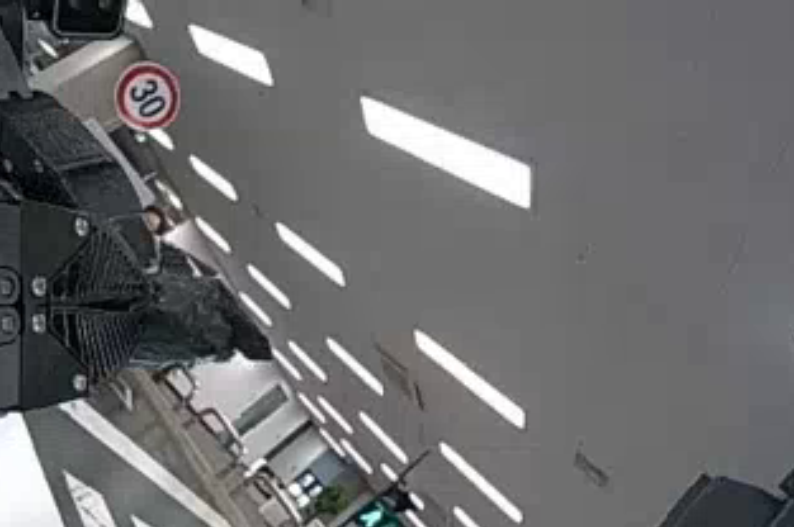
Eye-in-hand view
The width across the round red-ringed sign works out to 0.43 metres.
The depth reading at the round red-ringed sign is 3.69 metres.
